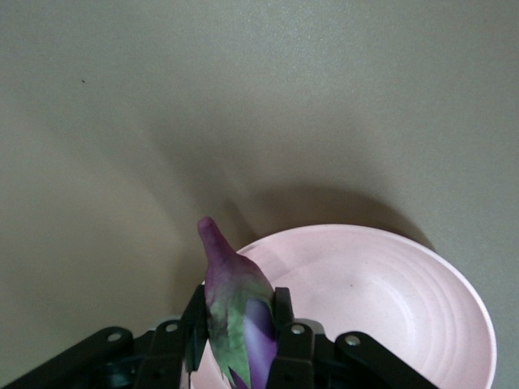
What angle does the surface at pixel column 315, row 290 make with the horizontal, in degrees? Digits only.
1
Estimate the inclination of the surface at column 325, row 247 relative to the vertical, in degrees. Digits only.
65
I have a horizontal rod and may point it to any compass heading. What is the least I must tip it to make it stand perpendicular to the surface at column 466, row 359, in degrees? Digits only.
63
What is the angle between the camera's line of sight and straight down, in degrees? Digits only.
17
